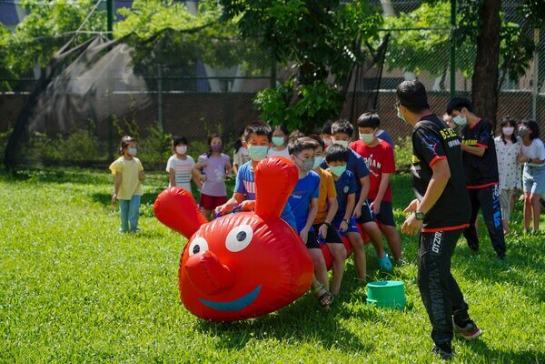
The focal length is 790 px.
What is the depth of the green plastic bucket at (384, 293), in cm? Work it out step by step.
Endpoints: (366, 294), (405, 294)
Actual size ≈ 33.0 cm
Size in the image = 405 − 366 = 39 px
Depth = focal length × actual size ÷ size in the image = 790 × 33.0 ÷ 39 = 668.5 cm
